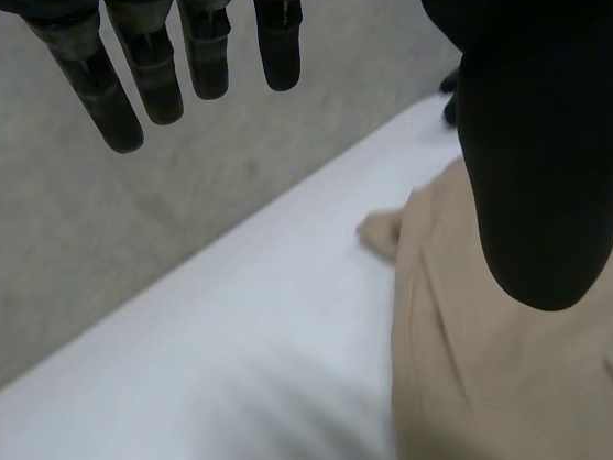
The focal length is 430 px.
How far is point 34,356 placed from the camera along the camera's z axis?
0.603 meters

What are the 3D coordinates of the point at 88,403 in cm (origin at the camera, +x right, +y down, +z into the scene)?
(-22.2, 17.7, 42.6)

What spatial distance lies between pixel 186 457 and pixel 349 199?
1.284 feet

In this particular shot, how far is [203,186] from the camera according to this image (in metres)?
0.720

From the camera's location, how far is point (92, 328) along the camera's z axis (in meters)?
0.634

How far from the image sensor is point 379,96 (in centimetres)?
90.5

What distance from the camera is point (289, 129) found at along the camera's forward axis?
79.9 cm

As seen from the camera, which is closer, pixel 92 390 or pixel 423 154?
pixel 92 390

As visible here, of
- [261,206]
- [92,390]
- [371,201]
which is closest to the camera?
[92,390]

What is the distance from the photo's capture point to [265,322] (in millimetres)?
410

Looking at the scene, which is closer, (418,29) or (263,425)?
(263,425)

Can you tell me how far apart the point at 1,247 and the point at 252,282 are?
14.23 inches

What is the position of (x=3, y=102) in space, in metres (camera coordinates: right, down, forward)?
(-0.403, -0.170, 0.560)

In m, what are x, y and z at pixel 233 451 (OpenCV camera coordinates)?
(-0.049, 0.149, 0.283)

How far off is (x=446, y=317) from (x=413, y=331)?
2.5 centimetres

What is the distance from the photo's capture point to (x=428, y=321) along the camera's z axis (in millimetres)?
304

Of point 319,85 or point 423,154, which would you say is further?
point 319,85

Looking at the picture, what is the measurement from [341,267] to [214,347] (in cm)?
14.8

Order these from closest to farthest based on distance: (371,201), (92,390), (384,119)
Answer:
(92,390), (371,201), (384,119)

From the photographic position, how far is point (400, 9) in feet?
3.000

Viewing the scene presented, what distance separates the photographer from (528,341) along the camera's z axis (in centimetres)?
25.8

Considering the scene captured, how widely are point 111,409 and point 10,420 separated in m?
0.187

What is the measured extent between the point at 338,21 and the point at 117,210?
54.2cm
